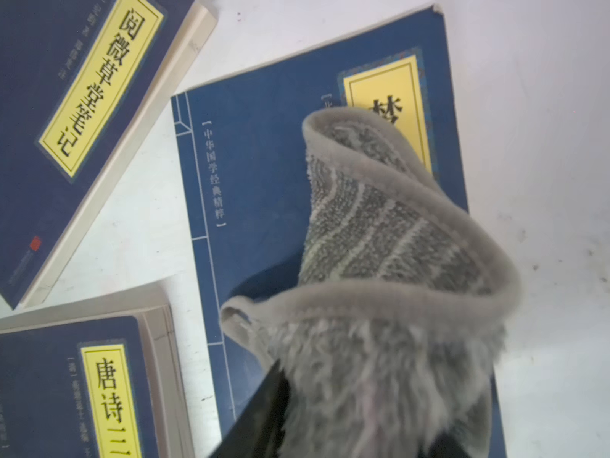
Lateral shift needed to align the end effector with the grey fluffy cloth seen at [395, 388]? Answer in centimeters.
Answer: right 1.4 centimeters
